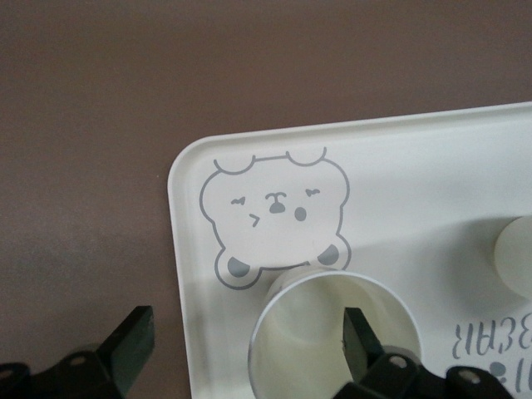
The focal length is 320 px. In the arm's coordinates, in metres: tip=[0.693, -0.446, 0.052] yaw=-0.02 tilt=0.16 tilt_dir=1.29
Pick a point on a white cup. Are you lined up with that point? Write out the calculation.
White cup: at (514, 241)
Going straight down, the gripper lands at: (250, 300)
Error right in the picture: about 0.173 m
Error up in the picture: about 0.037 m
Picture right, in the arm's axes = (cos(yaw), sin(yaw)) = (cos(-0.02), sin(-0.02)) = (1.000, -0.020)
Picture up, in the arm's axes = (-sin(yaw), cos(yaw)) = (0.020, 1.000)
Move = error right * picture right + error up * picture up = 0.173 * (1.000, -0.020) + 0.037 * (0.020, 1.000) = (0.174, 0.034) m
Target = tip + move = (0.693, -0.446) + (0.174, 0.034) = (0.867, -0.412) m
Distance to move = sqrt(0.174^2 + 0.034^2) = 0.177 m
Lined up (within 0.02 m)? 0.177 >= 0.02, so no
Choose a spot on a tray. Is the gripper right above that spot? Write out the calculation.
Tray: at (403, 201)
Going straight down, the gripper lands at: (250, 300)
Error right in the picture: about 0.108 m
Error up in the picture: about 0.065 m
Picture right, in the arm's axes = (cos(yaw), sin(yaw)) = (cos(-0.02), sin(-0.02)) = (1.000, -0.020)
Picture up, in the arm's axes = (-sin(yaw), cos(yaw)) = (0.020, 1.000)
Move = error right * picture right + error up * picture up = 0.108 * (1.000, -0.020) + 0.065 * (0.020, 1.000) = (0.109, 0.063) m
Target = tip + move = (0.693, -0.446) + (0.109, 0.063) = (0.802, -0.383) m
Distance to move = sqrt(0.109^2 + 0.063^2) = 0.126 m
Lined up (within 0.02 m)? 0.126 >= 0.02, so no
